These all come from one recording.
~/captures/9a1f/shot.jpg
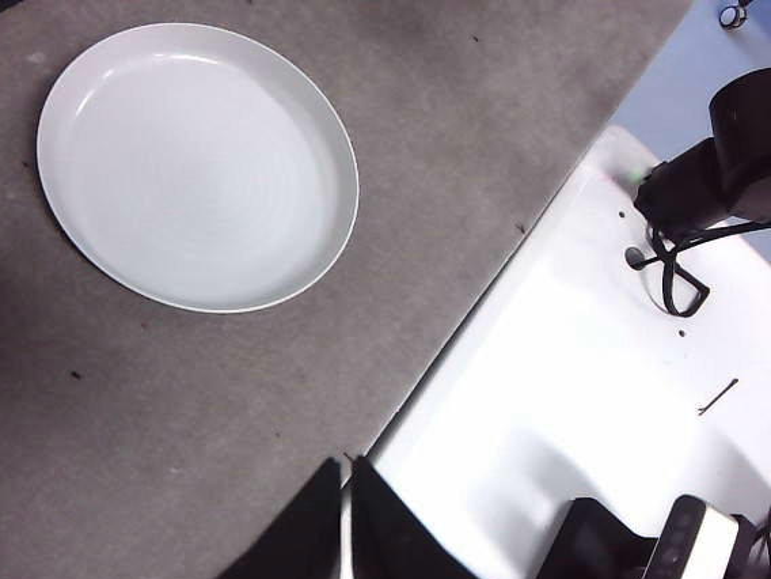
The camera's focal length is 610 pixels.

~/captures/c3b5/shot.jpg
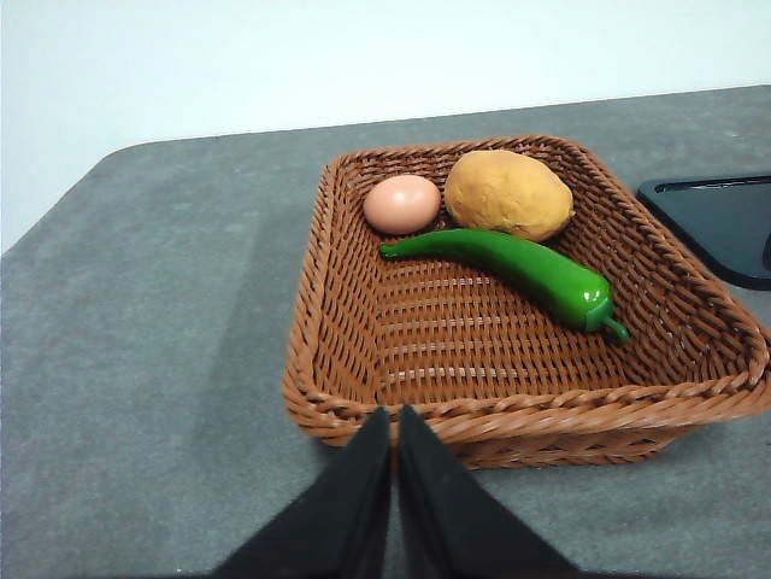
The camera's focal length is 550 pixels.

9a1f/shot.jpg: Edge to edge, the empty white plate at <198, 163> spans 187 mm.
